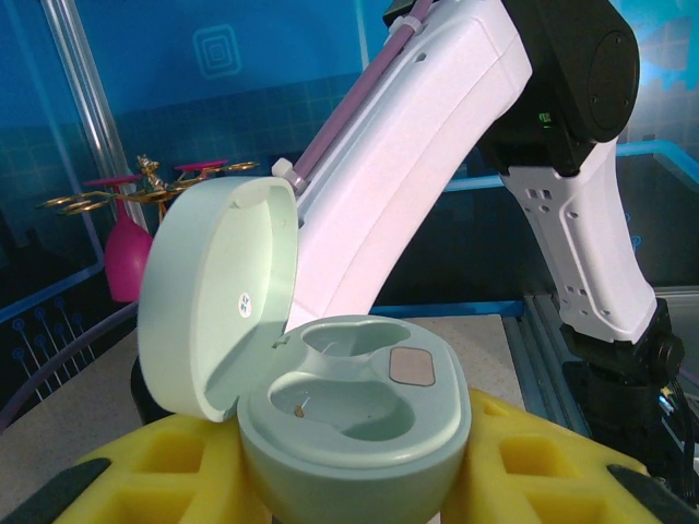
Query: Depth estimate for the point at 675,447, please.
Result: From the viewpoint of this photo, the point at 675,447 is 39.9 cm away.
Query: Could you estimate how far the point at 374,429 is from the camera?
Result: Looking through the camera, the point at 374,429 is about 7.1 cm away.
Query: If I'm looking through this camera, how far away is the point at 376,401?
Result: The distance from the camera to the point at 376,401 is 7.5 cm.
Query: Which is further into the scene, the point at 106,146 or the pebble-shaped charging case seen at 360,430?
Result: Comparing the point at 106,146 with the pebble-shaped charging case seen at 360,430, the object at greater depth is the point at 106,146.
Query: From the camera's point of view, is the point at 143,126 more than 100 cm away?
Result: no
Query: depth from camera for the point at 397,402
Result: The point at 397,402 appears at a camera distance of 7.3 cm.
